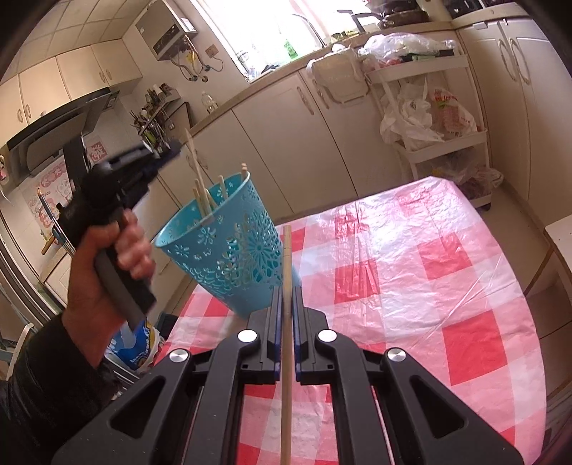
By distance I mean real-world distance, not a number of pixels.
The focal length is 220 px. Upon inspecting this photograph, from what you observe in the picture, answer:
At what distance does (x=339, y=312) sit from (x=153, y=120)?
1987mm

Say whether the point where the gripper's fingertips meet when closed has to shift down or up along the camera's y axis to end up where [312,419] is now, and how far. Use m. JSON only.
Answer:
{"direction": "down", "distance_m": 0.122}

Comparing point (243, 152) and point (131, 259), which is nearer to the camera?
point (131, 259)

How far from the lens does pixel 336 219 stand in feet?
1.200

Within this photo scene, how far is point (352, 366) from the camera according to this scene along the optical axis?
0.062m

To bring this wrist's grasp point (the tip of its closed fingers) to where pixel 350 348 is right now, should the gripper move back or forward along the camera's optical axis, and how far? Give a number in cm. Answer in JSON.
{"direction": "back", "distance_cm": 5.7}

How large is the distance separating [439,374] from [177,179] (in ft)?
4.983

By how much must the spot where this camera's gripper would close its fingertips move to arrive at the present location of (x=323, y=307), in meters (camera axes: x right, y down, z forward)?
(0.040, 0.042, 0.116)

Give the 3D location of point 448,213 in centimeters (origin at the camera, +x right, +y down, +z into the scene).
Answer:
(21.7, -3.6, 23.8)

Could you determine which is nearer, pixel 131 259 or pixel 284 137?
pixel 131 259

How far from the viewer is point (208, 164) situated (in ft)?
3.761

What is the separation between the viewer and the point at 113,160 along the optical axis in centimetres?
14.7

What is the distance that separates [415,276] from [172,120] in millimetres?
1923

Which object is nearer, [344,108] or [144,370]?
[144,370]

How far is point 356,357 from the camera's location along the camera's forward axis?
67mm

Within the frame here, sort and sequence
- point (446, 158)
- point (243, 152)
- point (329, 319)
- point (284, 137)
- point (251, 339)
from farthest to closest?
point (243, 152) > point (284, 137) > point (446, 158) > point (329, 319) > point (251, 339)

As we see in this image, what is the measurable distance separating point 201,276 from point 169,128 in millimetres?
1777

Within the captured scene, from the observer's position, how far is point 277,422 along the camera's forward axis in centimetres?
15.4

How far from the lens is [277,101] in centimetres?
83.8

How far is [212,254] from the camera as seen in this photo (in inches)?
7.49

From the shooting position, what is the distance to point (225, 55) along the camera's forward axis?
111.1cm

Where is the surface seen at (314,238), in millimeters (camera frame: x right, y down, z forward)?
(44, -2, 356)

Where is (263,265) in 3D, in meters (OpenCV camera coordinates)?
(-0.025, 0.027, 0.225)

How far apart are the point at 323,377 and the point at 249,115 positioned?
107.4cm

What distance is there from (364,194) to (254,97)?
0.713 metres

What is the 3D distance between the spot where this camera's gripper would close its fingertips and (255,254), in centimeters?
9.5

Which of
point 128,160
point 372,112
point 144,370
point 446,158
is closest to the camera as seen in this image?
point 128,160
